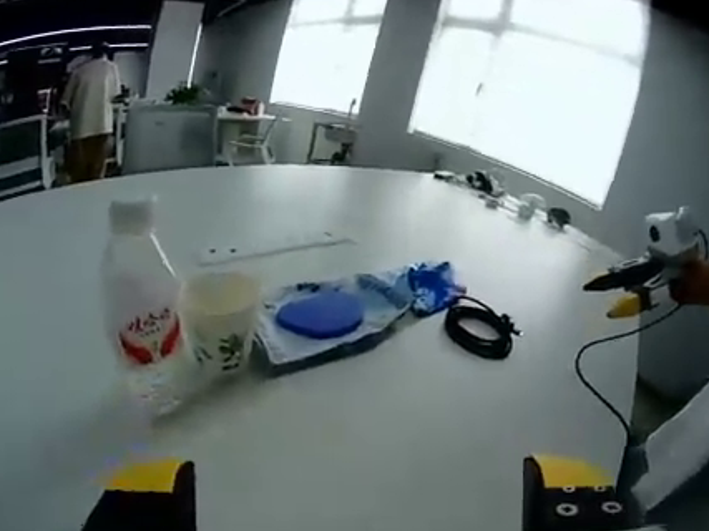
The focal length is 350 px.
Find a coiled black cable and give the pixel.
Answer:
(482, 329)

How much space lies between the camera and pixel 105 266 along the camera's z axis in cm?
18.6

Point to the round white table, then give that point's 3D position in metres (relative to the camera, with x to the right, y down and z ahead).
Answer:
(366,463), at (0.009, 0.157, 0.246)

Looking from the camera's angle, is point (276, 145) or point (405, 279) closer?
point (405, 279)

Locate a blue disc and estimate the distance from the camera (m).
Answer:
[321, 316], 0.399 m

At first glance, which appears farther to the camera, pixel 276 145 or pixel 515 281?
pixel 276 145

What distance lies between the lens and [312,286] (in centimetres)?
46.3

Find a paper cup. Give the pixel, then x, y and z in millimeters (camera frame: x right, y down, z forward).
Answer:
(221, 324), at (-104, 44, 258)

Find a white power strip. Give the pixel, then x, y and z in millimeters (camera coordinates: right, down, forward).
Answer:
(273, 248), at (-133, -30, 564)

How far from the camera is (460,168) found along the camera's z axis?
2.630 m

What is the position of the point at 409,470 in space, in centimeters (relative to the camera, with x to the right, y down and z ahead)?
(4.5, 16.5, 24.7)

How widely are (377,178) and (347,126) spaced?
7.549 ft

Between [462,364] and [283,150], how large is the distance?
4008mm

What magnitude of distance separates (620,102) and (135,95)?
617.6cm

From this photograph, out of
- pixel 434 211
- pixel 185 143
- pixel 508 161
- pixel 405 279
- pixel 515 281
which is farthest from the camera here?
pixel 508 161

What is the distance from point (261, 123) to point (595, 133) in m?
3.028

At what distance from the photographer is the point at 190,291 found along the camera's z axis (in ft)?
0.893

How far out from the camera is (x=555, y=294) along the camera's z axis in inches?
26.50

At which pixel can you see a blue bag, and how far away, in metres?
(425, 286), 0.531 metres

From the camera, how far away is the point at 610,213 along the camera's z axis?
1.871 meters

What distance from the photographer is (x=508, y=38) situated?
84.32 inches

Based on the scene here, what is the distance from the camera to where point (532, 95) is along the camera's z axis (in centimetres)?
214.4

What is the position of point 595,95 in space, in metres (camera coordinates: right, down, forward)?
(1.637, -1.250, 1.794)
